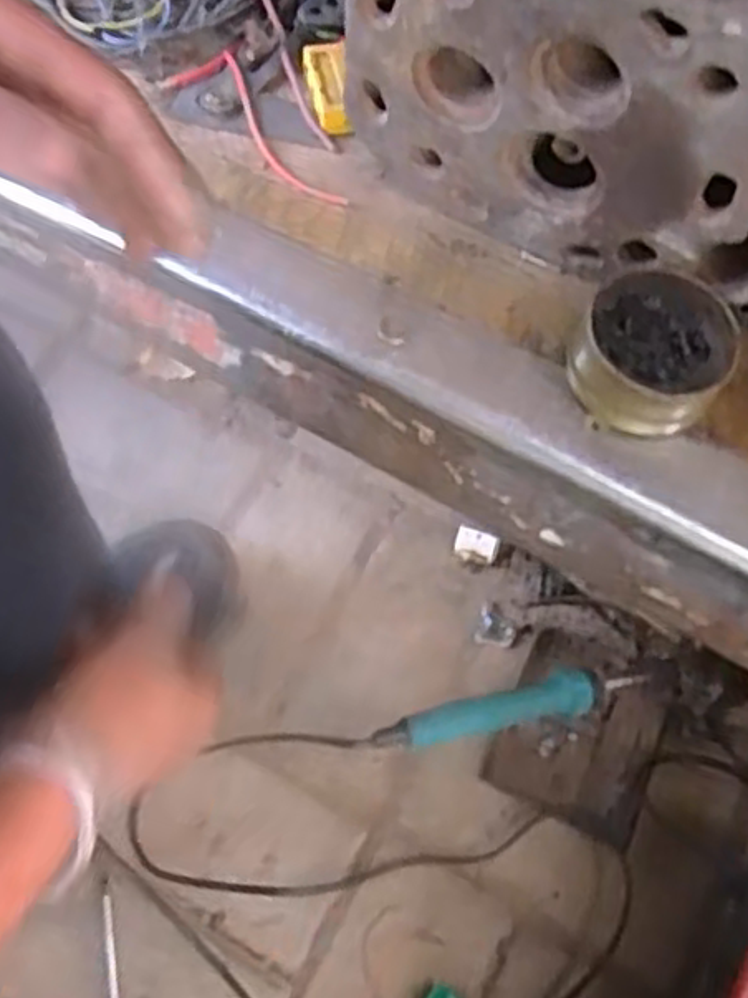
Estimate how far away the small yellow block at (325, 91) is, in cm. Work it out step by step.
Edge pixels: (325, 41), (332, 142)
True span ~ 5.2 cm
Apparent span = sqrt((332 - 325)**2 + (142 - 41)**2) = 101 px
Focal length ~ 1000 px
Distance from the camera = focal length * true span / apparent span = 1000 * 5.2 / 101 = 51.5 cm
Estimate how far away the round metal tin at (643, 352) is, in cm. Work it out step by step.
Edge pixels: (654, 264), (653, 440)
True span ~ 7.6 cm
Apparent span = sqrt((654 - 653)**2 + (440 - 264)**2) = 176 px
Distance from the camera = focal length * true span / apparent span = 1000 * 7.6 / 176 = 43.2 cm
